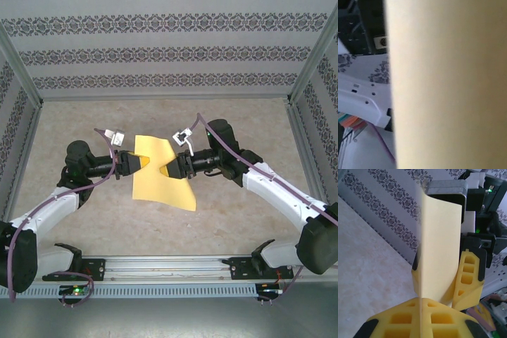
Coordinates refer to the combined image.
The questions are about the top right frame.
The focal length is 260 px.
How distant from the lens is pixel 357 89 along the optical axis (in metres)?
0.43

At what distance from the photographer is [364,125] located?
85.7cm

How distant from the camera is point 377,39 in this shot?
0.586 feet

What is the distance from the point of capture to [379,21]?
16.8 centimetres

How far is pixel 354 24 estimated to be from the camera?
267 mm

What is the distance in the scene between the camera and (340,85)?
1.385 feet

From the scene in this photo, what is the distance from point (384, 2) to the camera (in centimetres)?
15.8

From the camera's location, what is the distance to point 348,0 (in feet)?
0.94
